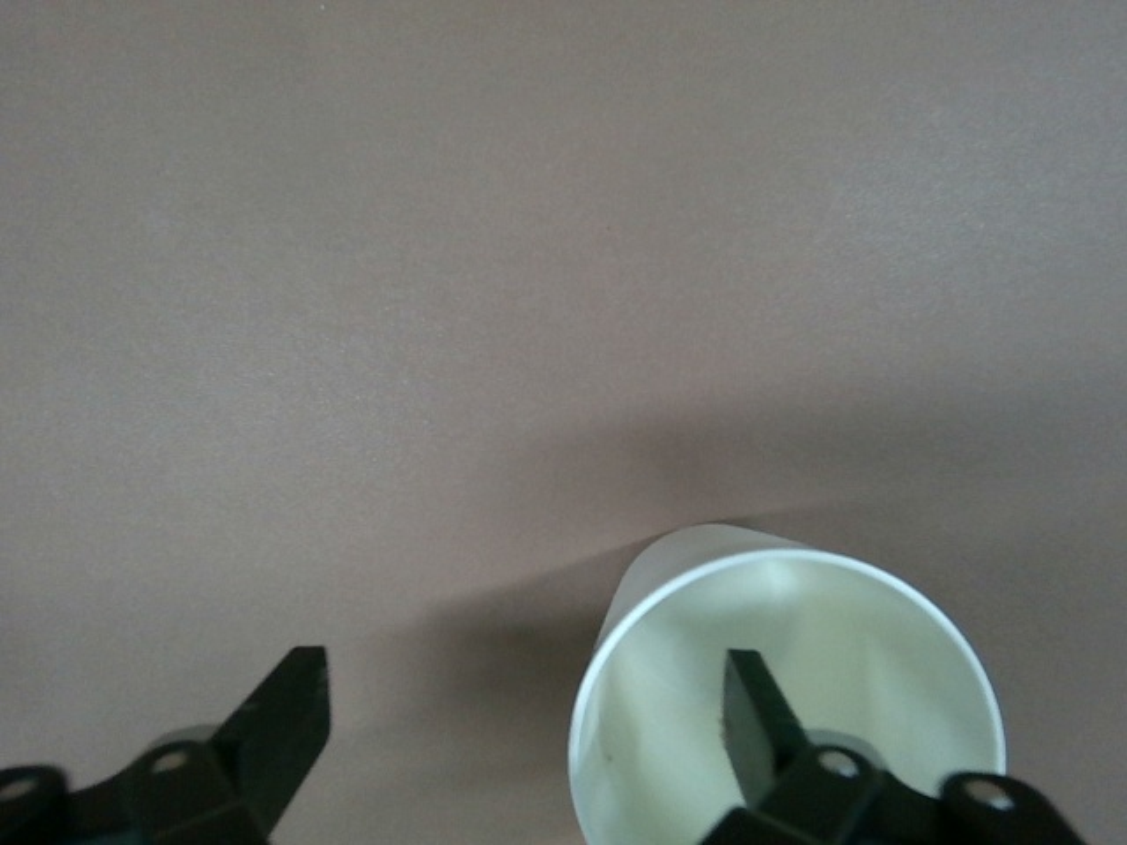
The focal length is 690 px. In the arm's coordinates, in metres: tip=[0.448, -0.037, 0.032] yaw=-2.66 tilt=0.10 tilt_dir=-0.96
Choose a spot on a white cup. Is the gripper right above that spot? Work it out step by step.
White cup: pixel (870, 664)
Where the gripper would land: (536, 640)
Gap right in the picture: about 0.087 m
Gap up in the picture: about 0.001 m
Picture right, in the arm's axes = (cos(yaw), sin(yaw)) = (cos(-2.66), sin(-2.66)) = (-0.886, -0.463)
Picture up, in the arm's axes = (-sin(yaw), cos(yaw)) = (0.463, -0.886)
Move = gap right * picture right + gap up * picture up = 0.087 * (-0.886, -0.463) + 0.001 * (0.463, -0.886) = (-0.077, -0.041) m
Target = tip + move = (0.448, -0.037) + (-0.077, -0.041) = (0.371, -0.078) m
Distance to move = sqrt((-0.077)^2 + (-0.041)^2) = 0.087 m
Lined up (within 0.02 m)? 0.087 >= 0.02, so no
